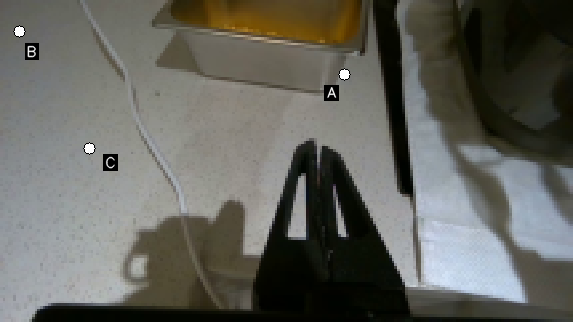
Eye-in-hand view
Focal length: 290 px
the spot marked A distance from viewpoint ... 17.4 inches
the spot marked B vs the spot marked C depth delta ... 4.3 inches
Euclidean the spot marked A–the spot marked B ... 19.9 inches
